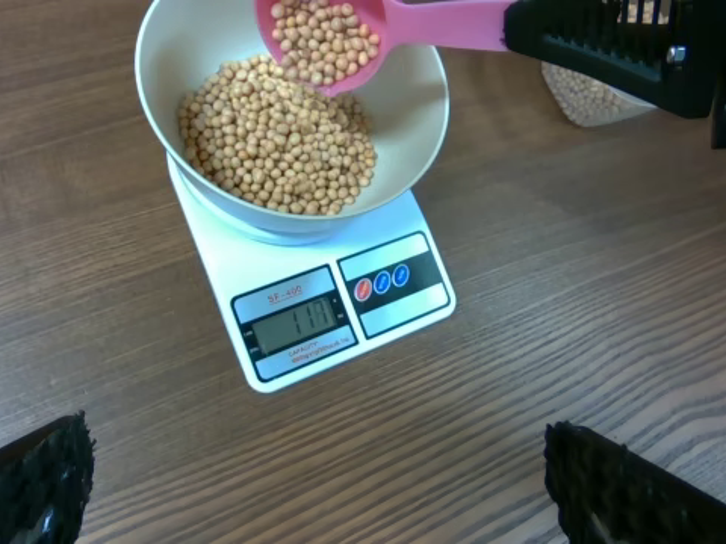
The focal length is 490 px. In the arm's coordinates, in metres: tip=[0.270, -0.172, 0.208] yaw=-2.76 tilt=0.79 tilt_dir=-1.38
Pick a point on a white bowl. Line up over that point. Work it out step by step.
White bowl: pixel (200, 32)
Going straight down, the gripper lands at: (259, 434)
Error right in the picture ≈ -0.052 m
Error up in the picture ≈ 0.225 m
Picture right, in the arm's axes = (cos(yaw), sin(yaw)) = (cos(-2.76), sin(-2.76)) = (-0.928, -0.372)
Picture up, in the arm's axes = (-sin(yaw), cos(yaw)) = (0.372, -0.928)
Move = error right × picture right + error up × picture up = -0.052 × (-0.928, -0.372) + 0.225 × (0.372, -0.928) = (0.132, -0.189) m
Target = tip + move = (0.270, -0.172) + (0.132, -0.189) = (0.402, -0.361) m
Distance to move = √(0.132² + (-0.189)²) = 0.231 m
Lined up already (within 0.02 m)? 0.231 ≥ 0.02, so no
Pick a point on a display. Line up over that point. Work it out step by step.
Display: pixel (307, 318)
Going straight down, the gripper lands at: (259, 434)
Error right in the picture ≈ 0.026 m
Error up in the picture ≈ 0.071 m
Picture right, in the arm's axes = (cos(yaw), sin(yaw)) = (cos(-2.76), sin(-2.76)) = (-0.928, -0.372)
Picture up, in the arm's axes = (-sin(yaw), cos(yaw)) = (0.372, -0.928)
Move = error right × picture right + error up × picture up = 0.026 × (-0.928, -0.372) + 0.071 × (0.372, -0.928) = (0.002, -0.076) m
Target = tip + move = (0.270, -0.172) + (0.002, -0.076) = (0.272, -0.248) m
Distance to move = √(0.002² + (-0.076)²) = 0.076 m
Lined up already (within 0.02 m)? 0.076 ≥ 0.02, so no
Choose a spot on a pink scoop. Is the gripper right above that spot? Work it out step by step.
Pink scoop: pixel (431, 27)
Going straight down, the gripper lands at: (259, 434)
Error right in the picture ≈ 0.056 m
Error up in the picture ≈ 0.172 m
Picture right, in the arm's axes = (cos(yaw), sin(yaw)) = (cos(-2.76), sin(-2.76)) = (-0.928, -0.372)
Picture up, in the arm's axes = (-sin(yaw), cos(yaw)) = (0.372, -0.928)
Move = error right × picture right + error up × picture up = 0.056 × (-0.928, -0.372) + 0.172 × (0.372, -0.928) = (0.012, -0.180) m
Target = tip + move = (0.270, -0.172) + (0.012, -0.180) = (0.282, -0.352) m
Distance to move = √(0.012² + (-0.180)²) = 0.180 m
Lined up (within 0.02 m)? 0.180 ≥ 0.02, so no
